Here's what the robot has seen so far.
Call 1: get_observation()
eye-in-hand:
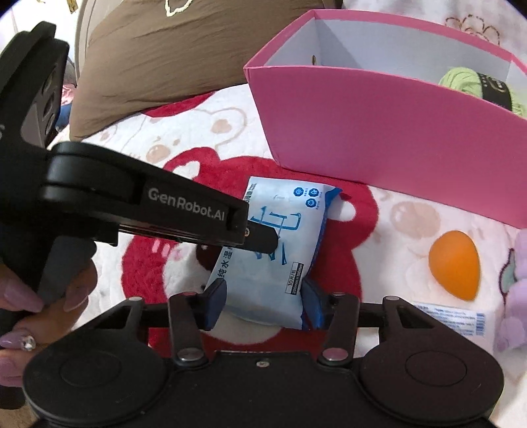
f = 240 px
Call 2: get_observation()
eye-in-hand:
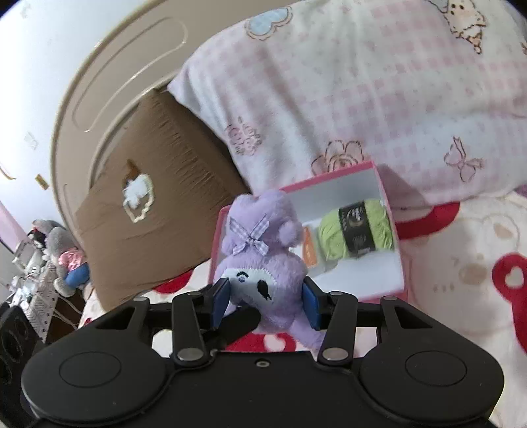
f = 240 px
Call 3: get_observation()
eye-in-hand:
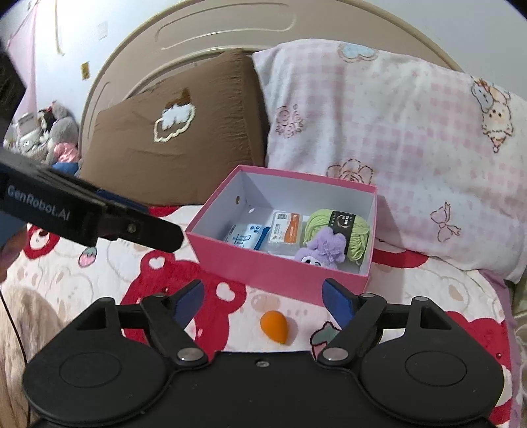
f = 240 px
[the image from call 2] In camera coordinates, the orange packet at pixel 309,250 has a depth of 0.403 meters.
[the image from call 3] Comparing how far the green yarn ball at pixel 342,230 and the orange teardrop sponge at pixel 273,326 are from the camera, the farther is the green yarn ball.
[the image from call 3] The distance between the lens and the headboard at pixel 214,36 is 0.469 meters.
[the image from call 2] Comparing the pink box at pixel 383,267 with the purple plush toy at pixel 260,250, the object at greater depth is the pink box.
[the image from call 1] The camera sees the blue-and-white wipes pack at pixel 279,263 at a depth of 0.147 meters.
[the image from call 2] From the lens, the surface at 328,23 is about 0.243 meters away.
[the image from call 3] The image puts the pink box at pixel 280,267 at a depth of 0.340 meters.
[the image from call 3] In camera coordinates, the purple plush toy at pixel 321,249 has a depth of 0.385 meters.
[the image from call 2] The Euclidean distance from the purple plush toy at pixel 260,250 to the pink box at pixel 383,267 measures 0.292 meters.
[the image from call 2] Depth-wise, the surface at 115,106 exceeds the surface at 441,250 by 0.143 meters.
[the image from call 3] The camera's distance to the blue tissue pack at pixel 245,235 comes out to 0.471 meters.
